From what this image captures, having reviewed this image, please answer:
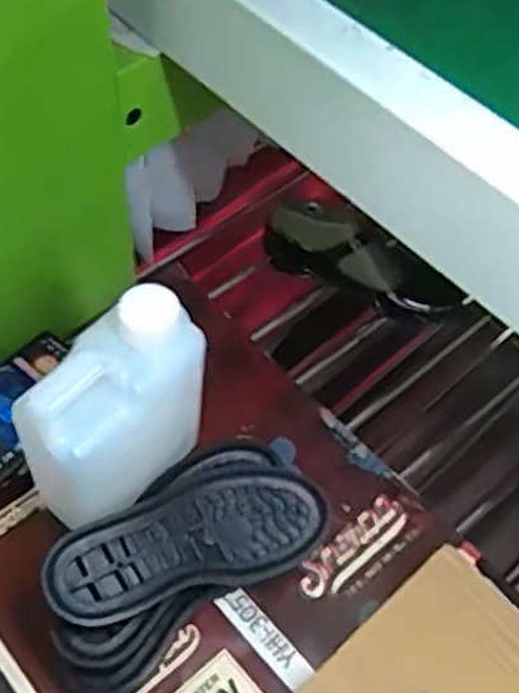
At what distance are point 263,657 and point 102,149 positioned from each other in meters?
0.395

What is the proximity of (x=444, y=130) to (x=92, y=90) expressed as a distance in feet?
0.810

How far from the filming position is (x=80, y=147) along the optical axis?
1.926ft

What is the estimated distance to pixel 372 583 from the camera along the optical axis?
63.2 centimetres

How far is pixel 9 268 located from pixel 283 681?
385 millimetres

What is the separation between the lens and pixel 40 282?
68.7 centimetres

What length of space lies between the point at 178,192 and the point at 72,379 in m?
0.331

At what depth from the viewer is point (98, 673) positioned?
0.554m

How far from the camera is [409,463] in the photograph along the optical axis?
758 mm

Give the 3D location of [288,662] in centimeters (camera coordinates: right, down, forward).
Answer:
(2.1, 23.1, 59.8)

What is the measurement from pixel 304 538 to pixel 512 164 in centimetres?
32.1

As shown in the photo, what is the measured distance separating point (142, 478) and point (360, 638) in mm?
195

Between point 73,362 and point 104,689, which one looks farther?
point 104,689

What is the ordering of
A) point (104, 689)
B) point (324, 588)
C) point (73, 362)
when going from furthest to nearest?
1. point (324, 588)
2. point (104, 689)
3. point (73, 362)

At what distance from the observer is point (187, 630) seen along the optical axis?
23.70 inches

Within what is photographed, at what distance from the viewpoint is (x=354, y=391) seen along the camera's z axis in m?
0.789

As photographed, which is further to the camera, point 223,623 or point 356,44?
point 223,623

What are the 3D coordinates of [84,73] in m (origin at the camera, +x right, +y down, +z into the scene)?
(-0.116, -0.181, 0.529)

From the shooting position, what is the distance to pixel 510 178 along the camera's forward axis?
0.423 metres

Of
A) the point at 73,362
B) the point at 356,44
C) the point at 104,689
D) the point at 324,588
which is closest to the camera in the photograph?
the point at 356,44

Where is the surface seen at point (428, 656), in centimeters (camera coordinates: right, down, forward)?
(12.2, 22.6, 60.2)

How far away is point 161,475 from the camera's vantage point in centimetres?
63.2

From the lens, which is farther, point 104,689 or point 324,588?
point 324,588
